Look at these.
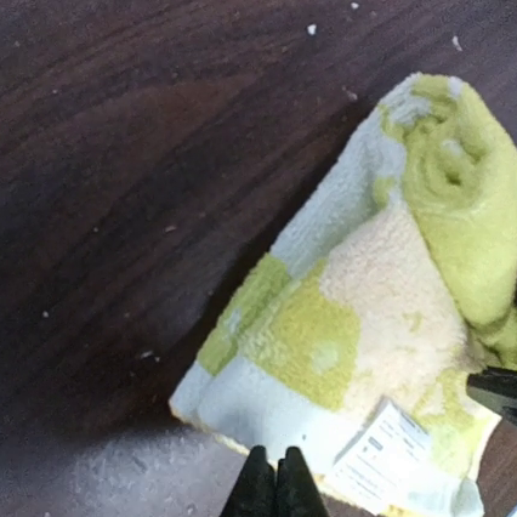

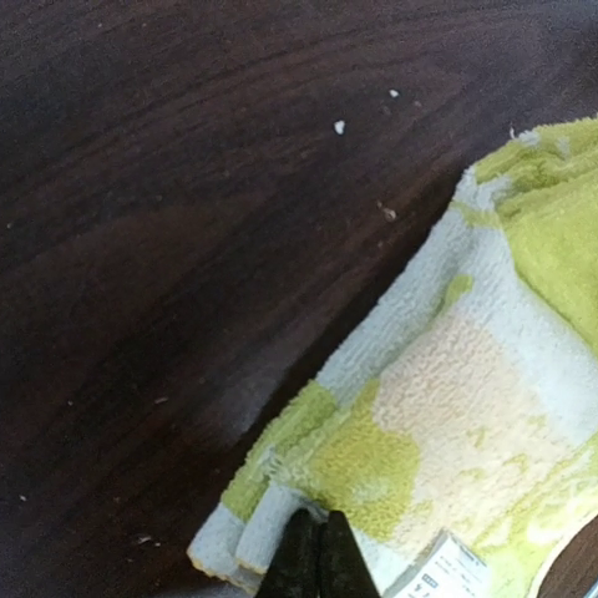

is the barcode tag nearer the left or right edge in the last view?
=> right
